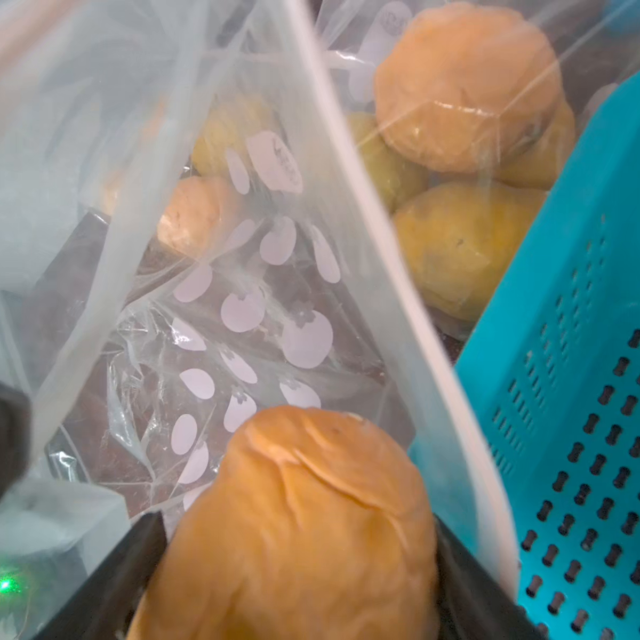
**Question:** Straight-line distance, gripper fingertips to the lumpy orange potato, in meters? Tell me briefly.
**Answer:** 0.029 m in a straight line.

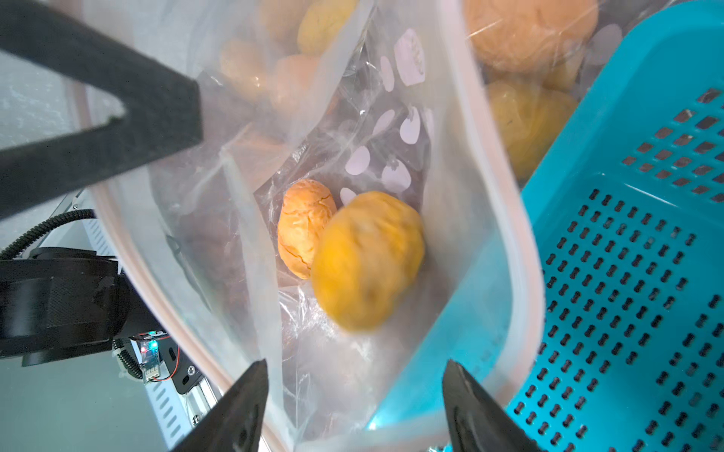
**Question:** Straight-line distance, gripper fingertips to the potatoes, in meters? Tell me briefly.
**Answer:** 0.139 m in a straight line.

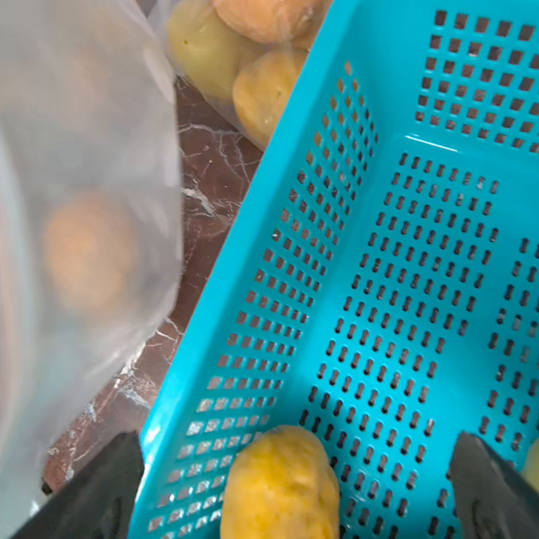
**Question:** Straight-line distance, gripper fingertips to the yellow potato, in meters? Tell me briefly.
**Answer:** 0.115 m in a straight line.

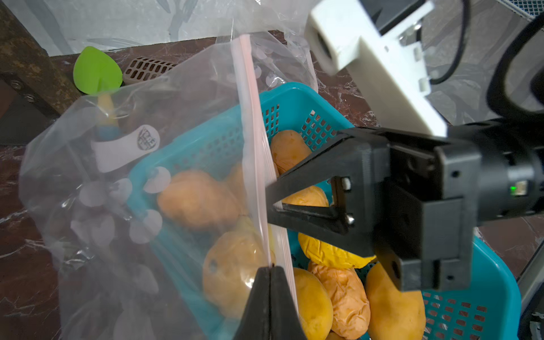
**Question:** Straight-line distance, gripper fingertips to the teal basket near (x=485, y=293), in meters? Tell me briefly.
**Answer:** 0.269 m in a straight line.

